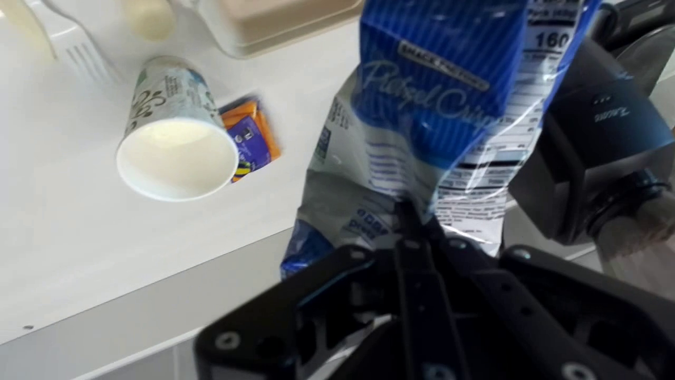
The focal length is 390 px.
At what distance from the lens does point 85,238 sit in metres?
0.487

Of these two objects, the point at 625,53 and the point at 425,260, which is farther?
the point at 625,53

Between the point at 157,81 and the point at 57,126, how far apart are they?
129 mm

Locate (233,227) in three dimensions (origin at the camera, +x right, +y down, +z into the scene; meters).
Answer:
(-0.156, 0.053, 0.565)

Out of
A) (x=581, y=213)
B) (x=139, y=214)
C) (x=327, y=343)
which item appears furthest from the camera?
(x=139, y=214)

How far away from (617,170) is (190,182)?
0.368 m

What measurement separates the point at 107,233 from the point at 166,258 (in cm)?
9.7

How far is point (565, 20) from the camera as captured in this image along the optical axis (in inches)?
4.40

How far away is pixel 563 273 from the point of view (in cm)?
10.9

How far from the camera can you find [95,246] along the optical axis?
503 mm

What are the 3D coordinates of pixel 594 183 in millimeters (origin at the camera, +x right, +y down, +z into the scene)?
(218, -6, 333)

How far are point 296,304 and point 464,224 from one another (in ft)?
0.274

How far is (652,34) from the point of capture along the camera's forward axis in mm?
501

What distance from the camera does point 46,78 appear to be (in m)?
0.334

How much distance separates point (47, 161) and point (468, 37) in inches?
17.18

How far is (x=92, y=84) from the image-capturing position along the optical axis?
34.9 cm

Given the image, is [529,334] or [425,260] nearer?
[529,334]

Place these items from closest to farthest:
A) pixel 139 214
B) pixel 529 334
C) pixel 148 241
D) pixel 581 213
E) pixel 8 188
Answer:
1. pixel 529 334
2. pixel 581 213
3. pixel 8 188
4. pixel 139 214
5. pixel 148 241

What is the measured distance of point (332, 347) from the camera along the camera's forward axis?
0.113m

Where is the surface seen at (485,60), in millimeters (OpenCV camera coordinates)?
(42, -38, 111)

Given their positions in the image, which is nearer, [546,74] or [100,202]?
[546,74]

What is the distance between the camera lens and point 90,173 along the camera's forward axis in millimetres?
420

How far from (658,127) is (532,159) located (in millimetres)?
99
